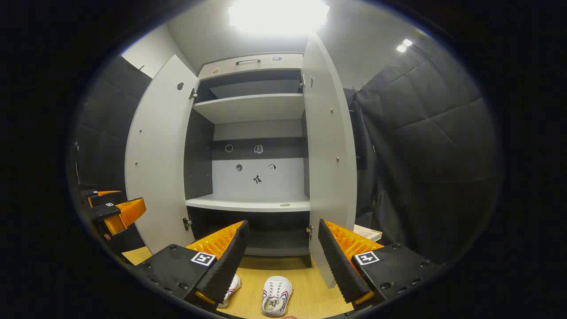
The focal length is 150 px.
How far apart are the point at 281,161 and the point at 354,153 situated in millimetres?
547

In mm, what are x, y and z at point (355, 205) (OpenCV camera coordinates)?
(108, 75, 189)

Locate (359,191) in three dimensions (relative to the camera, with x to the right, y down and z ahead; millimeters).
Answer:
(609, 269, 1017)

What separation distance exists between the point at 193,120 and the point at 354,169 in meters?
0.610

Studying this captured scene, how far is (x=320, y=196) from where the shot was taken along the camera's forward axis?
33.8 cm

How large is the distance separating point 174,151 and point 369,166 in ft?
4.115

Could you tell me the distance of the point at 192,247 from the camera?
74mm

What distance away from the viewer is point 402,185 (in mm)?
705

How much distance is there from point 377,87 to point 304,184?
3.403 feet

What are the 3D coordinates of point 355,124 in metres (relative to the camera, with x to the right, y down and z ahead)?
(0.632, -0.381, 1.102)

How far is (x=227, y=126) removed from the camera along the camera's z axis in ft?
2.419

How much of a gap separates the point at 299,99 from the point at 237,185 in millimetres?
558

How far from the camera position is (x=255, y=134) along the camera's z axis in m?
0.739

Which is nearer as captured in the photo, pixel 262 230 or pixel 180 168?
pixel 180 168

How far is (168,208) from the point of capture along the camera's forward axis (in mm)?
315

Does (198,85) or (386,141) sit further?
(386,141)

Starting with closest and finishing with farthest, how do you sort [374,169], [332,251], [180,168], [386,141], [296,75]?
1. [332,251]
2. [180,168]
3. [296,75]
4. [386,141]
5. [374,169]

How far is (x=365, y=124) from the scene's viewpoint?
1070 millimetres

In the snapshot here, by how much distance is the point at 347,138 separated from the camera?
19.7 centimetres

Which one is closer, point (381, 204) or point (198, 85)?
point (198, 85)

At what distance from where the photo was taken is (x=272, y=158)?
28.70 inches

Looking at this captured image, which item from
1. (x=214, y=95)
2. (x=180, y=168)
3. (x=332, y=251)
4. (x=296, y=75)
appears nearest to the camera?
(x=332, y=251)

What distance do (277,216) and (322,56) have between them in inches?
28.75
